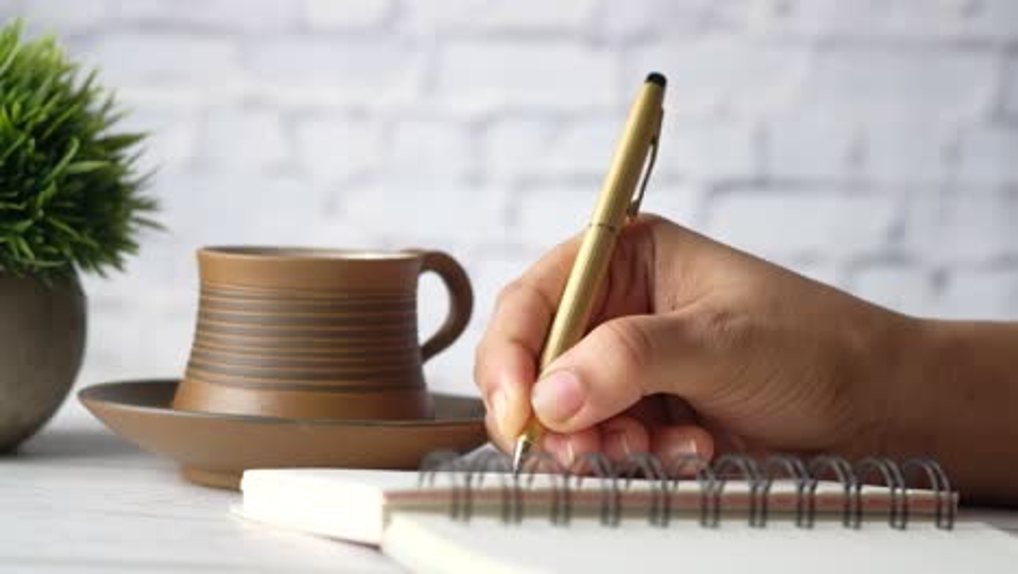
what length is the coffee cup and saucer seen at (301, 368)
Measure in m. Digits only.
0.131
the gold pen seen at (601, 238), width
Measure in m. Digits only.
0.010
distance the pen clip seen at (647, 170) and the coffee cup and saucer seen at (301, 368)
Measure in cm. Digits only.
14.3
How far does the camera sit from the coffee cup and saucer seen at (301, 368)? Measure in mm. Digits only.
866
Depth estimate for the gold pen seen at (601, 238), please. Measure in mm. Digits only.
875
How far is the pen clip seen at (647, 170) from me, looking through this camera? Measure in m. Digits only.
0.904
